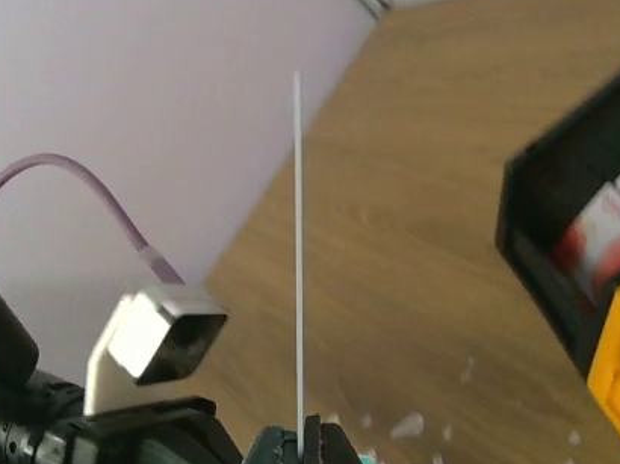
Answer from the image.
Find the depth of the surface at (619, 377). Tell me briefly.
Approximately 271 millimetres.
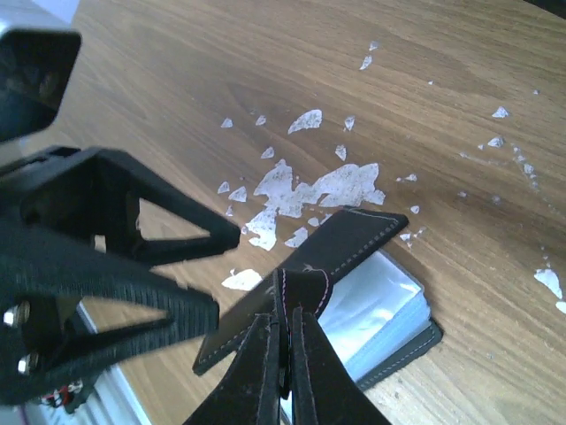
Find the depth of the surface at (82, 368). Tell me briefly.
Approximately 123 millimetres.
